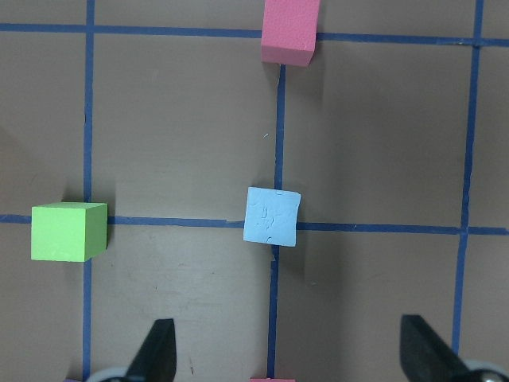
(1) How far is it from the fingertips to the block near (67,228)? Tell me briefly.
Solution: Approximately 33.4 cm.
